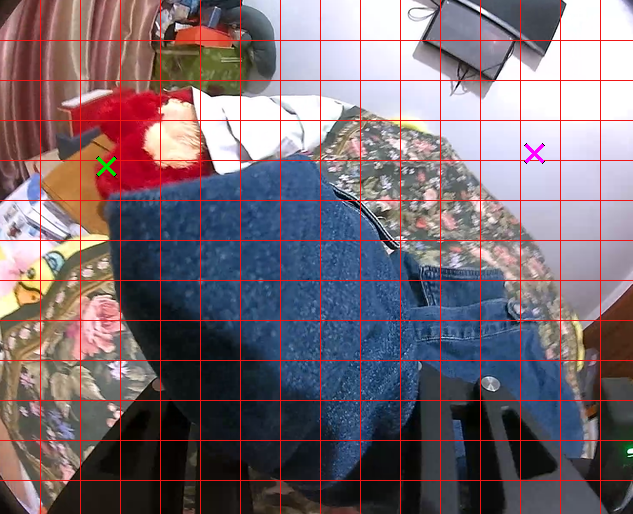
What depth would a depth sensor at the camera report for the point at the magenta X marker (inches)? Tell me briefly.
It's 38.9 inches away.
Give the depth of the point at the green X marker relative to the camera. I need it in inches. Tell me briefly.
I'd say 11.0 inches.
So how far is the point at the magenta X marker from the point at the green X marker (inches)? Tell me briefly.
They're about 67.7 inches apart.
